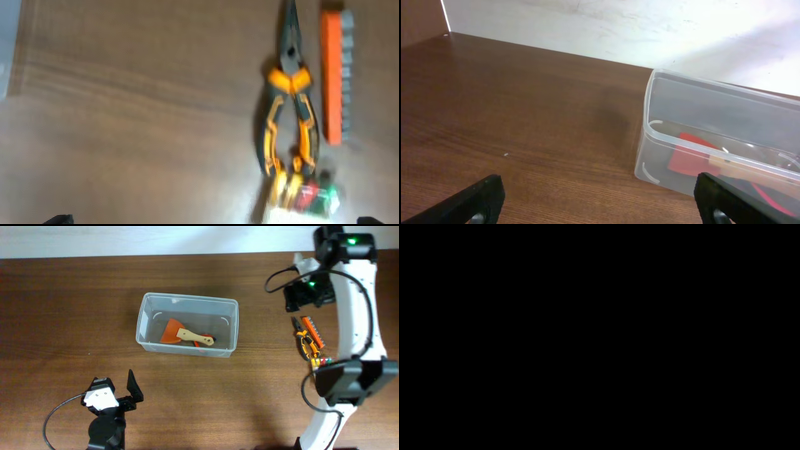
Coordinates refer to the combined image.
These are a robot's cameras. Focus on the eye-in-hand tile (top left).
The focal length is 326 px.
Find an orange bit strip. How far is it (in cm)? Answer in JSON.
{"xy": [335, 74], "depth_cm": 28.3}
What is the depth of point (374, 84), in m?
0.305
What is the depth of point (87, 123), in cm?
32.1
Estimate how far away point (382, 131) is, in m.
0.320
